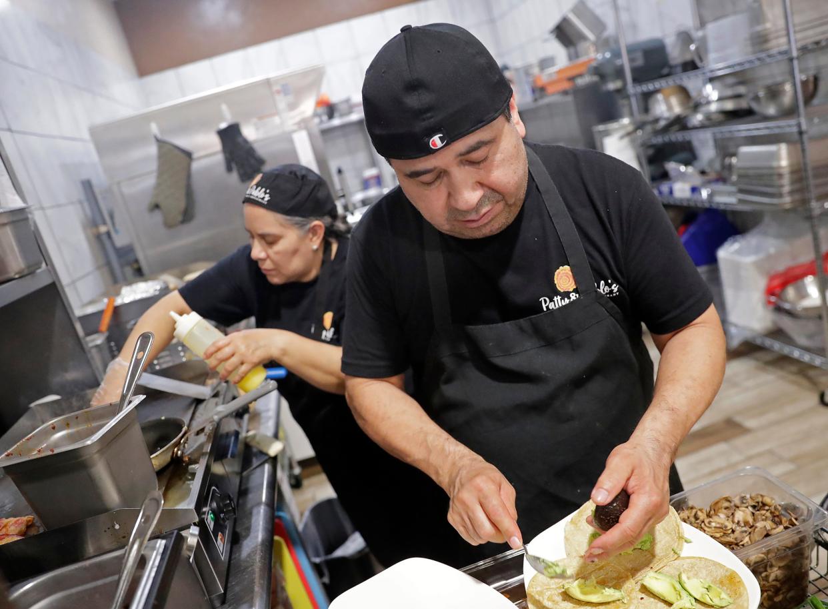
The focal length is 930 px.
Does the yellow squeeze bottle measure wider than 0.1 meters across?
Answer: no
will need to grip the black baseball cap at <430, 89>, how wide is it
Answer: 0.2 meters
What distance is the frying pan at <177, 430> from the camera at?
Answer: 1.7 meters
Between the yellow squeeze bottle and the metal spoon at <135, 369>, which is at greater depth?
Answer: the yellow squeeze bottle
